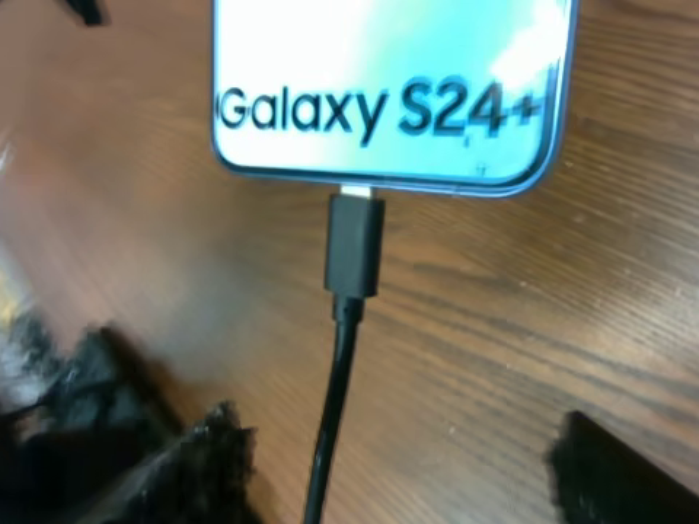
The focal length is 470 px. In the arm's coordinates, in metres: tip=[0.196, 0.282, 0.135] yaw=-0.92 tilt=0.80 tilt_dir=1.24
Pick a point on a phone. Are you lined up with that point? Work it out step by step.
Phone: at (382, 93)
Spot straight below the gripper: (565, 394)
Gap right in the picture ≈ 0.009 m (measured parallel to the ground, though from here the point appears left of the landing spot)
Gap up in the picture ≈ 0.058 m
Picture right, in the arm's axes = (cos(yaw), sin(yaw)) = (cos(-0.92), sin(-0.92)) = (0.606, -0.796)
Picture up, in the arm's axes = (-sin(yaw), cos(yaw)) = (0.796, 0.606)
Move = gap right * picture right + gap up * picture up = 0.009 * (0.606, -0.796) + 0.058 * (0.796, 0.606) = (0.052, 0.028) m
New position = tip + move = (0.196, 0.282) + (0.052, 0.028) = (0.248, 0.310) m
Distance to move = sqrt(0.052^2 + 0.028^2) = 0.059 m
Lined up (within 0.02 m)? 0.059 >= 0.02, so no
